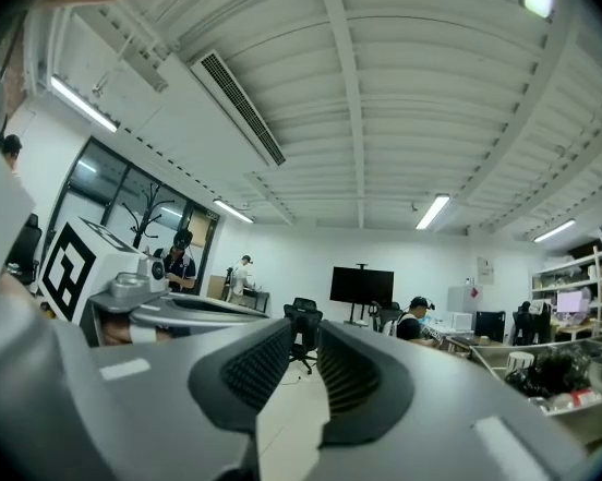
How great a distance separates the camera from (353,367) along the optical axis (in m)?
0.066

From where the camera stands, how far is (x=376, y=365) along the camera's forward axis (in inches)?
2.12

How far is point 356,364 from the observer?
6.4 cm

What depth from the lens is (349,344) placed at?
7.2 cm

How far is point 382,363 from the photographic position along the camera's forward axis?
0.176 feet

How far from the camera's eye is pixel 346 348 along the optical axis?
0.073 m
